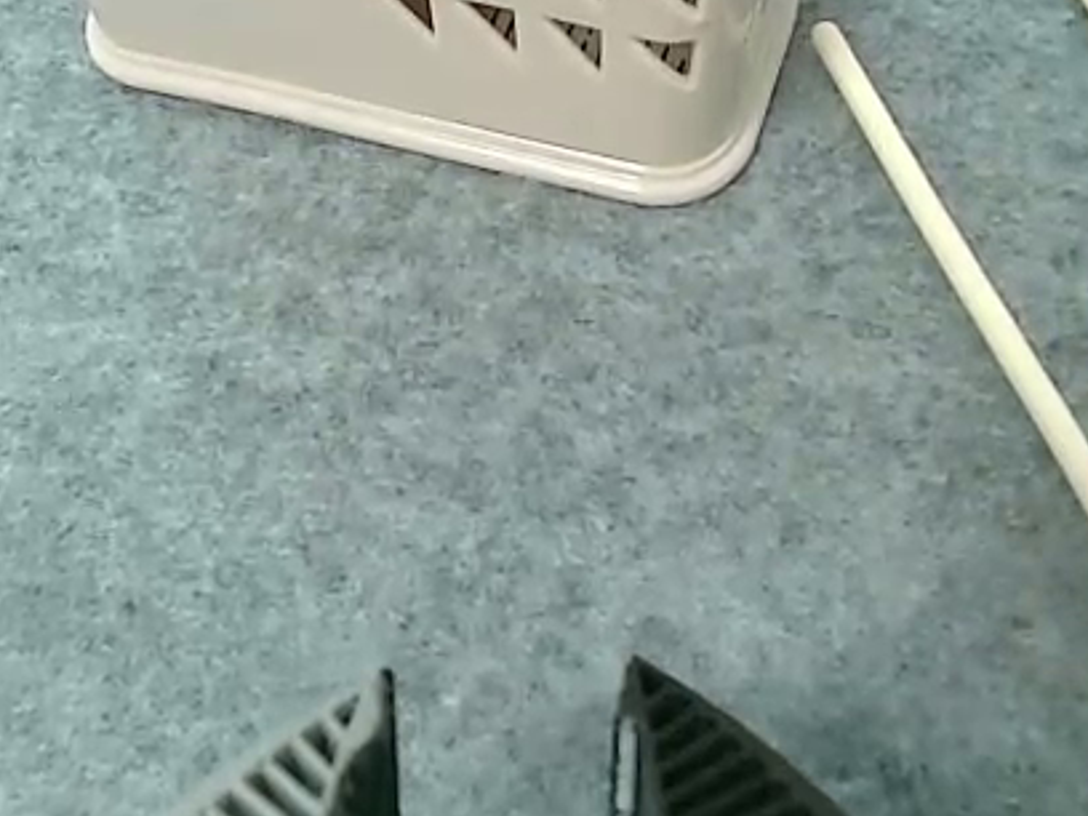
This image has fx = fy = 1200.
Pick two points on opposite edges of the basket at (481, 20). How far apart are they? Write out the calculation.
Real span: about 14.4 cm
Opposite edges: (86, 33), (790, 33)
Apparent span = 790 - 86 = 704 px
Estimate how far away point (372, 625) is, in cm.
20.3
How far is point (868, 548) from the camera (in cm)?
20.1
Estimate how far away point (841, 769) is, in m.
0.19
